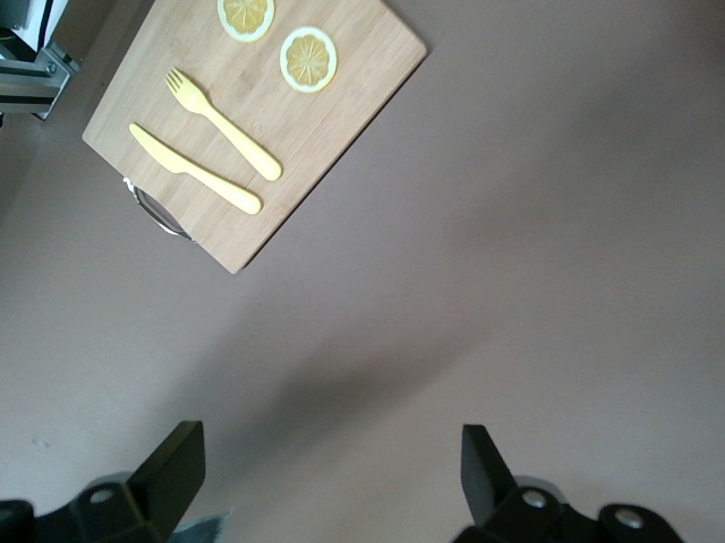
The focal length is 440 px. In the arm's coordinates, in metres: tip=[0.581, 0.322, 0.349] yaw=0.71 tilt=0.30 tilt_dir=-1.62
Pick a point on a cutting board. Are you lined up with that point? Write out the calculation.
Cutting board: pixel (306, 129)
Spot straight below the gripper: (416, 227)
Offset right in the image ≈ -0.116 m
Offset up in the image ≈ 0.104 m
Image right, in the arm's axes = (cos(yaw), sin(yaw)) = (cos(0.71), sin(0.71)) = (0.758, 0.652)
Image up, in the arm's axes = (-sin(yaw), cos(yaw)) = (-0.652, 0.758)
Move = offset right * image right + offset up * image up = -0.116 * (0.758, 0.652) + 0.104 * (-0.652, 0.758) = (-0.156, 0.003) m
Target = tip + move = (0.581, 0.322) + (-0.156, 0.003) = (0.425, 0.325) m
Length of the move = sqrt((-0.156)^2 + 0.003^2) = 0.156 m
Lined up (within 0.02 m)? 0.156 >= 0.02, so no
